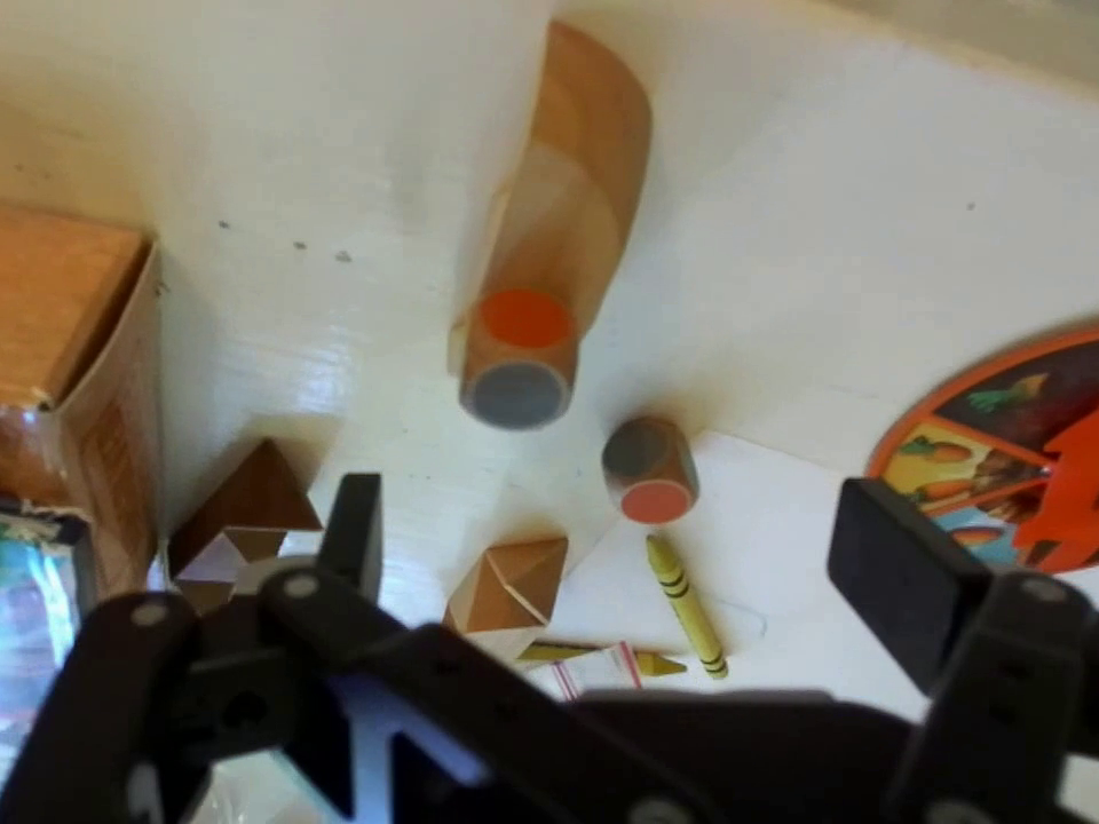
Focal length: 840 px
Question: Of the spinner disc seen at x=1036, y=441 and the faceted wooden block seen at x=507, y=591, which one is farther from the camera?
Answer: My answer is the faceted wooden block.

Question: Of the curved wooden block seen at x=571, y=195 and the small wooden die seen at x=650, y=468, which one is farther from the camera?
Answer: My answer is the small wooden die.

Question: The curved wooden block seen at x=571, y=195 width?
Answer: My estimate is 2 centimeters.

